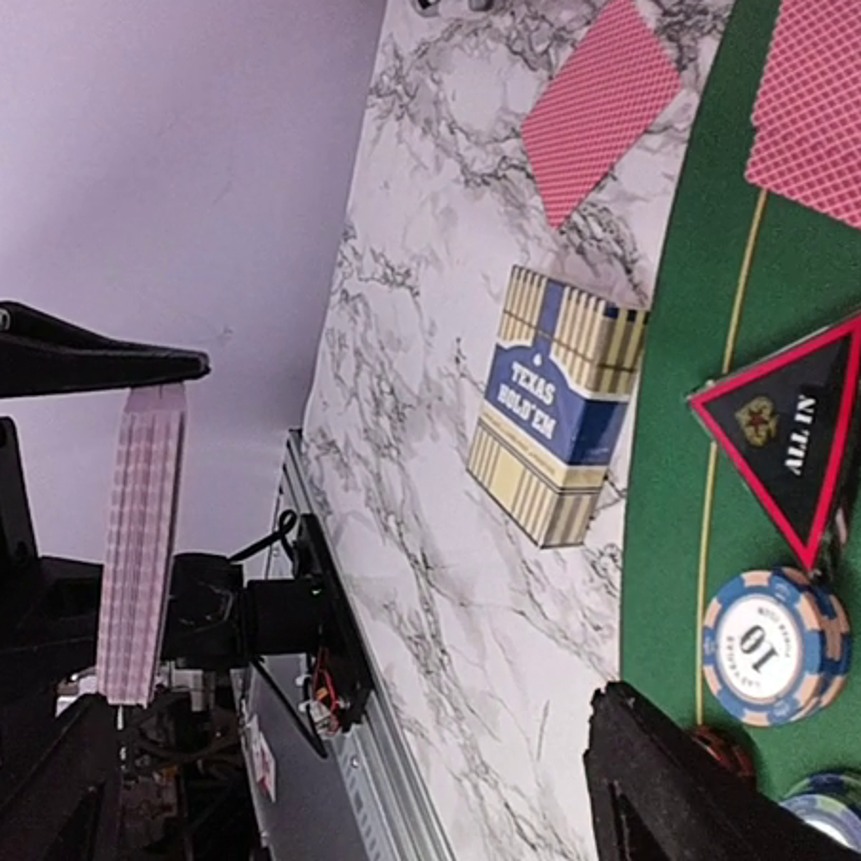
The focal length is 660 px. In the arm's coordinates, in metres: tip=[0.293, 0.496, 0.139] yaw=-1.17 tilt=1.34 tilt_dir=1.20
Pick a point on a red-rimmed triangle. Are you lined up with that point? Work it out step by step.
Red-rimmed triangle: pixel (780, 415)
Spot straight below the gripper: (778, 651)
Gap right in the picture: about 0.006 m
Gap up in the picture: about 0.057 m
Picture right, in the arm's axes = (cos(yaw), sin(yaw)) = (cos(-1.17), sin(-1.17)) = (0.390, -0.921)
Picture up, in the arm's axes = (-sin(yaw), cos(yaw)) = (0.921, 0.390)
Move = gap right * picture right + gap up * picture up = 0.006 * (0.390, -0.921) + 0.057 * (0.921, 0.390) = (0.055, 0.017) m
New position = tip + move = (0.293, 0.496) + (0.055, 0.017) = (0.348, 0.513) m
Distance to move = sqrt(0.055^2 + 0.017^2) = 0.058 m
Lined up (within 0.02 m)? 0.058 >= 0.02, so no
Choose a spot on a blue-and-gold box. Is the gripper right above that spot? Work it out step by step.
Blue-and-gold box: pixel (569, 348)
Spot straight below the gripper: (778, 651)
Gap right in the picture: about -0.066 m
Gap up in the picture: about 0.100 m
Picture right, in the arm's axes = (cos(yaw), sin(yaw)) = (cos(-1.17), sin(-1.17)) = (0.390, -0.921)
Picture up, in the arm's axes = (-sin(yaw), cos(yaw)) = (0.921, 0.390)
Move = gap right * picture right + gap up * picture up = -0.066 * (0.390, -0.921) + 0.100 * (0.921, 0.390) = (0.066, 0.100) m
New position = tip + move = (0.293, 0.496) + (0.066, 0.100) = (0.359, 0.596) m
Distance to move = sqrt(0.066^2 + 0.100^2) = 0.120 m
Lined up (within 0.02 m)? 0.120 >= 0.02, so no
